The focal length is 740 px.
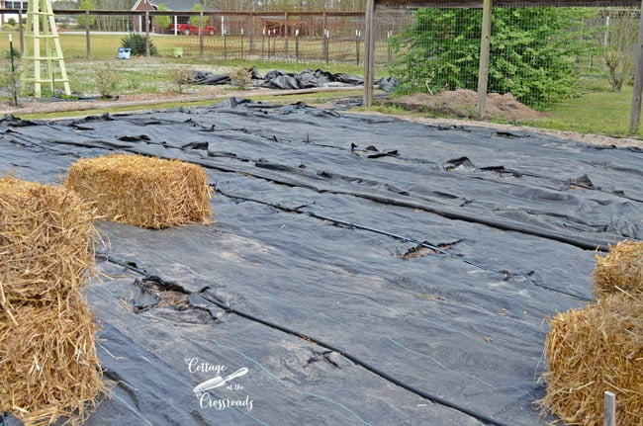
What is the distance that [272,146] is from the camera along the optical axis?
29.5 feet

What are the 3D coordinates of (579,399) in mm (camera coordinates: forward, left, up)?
(2895, -1013, -735)

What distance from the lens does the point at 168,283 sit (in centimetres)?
447

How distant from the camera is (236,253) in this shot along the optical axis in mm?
5148

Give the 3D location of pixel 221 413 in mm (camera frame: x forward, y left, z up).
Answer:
(3006, 410, -819)

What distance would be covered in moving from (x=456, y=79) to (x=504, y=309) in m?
10.9

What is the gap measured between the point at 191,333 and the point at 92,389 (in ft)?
2.66

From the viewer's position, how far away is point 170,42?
41719 millimetres

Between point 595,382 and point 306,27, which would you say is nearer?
point 595,382

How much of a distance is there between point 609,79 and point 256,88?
350 inches

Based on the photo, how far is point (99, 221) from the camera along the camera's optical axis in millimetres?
5738

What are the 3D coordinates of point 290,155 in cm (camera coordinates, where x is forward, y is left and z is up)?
(854, 36, 67)

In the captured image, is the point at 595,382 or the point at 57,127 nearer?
the point at 595,382

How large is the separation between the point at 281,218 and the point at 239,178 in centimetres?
145

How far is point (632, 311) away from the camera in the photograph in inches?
113

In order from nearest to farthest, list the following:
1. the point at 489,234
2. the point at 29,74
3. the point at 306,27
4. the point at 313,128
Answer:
the point at 489,234
the point at 313,128
the point at 29,74
the point at 306,27

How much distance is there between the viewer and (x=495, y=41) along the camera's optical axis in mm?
13914

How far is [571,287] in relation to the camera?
4.56 m

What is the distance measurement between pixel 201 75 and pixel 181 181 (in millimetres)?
13779

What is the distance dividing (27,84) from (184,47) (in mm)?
15216

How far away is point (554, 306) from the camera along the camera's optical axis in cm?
425

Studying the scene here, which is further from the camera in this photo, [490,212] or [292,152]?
[292,152]

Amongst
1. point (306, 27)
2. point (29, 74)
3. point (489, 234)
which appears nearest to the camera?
point (489, 234)
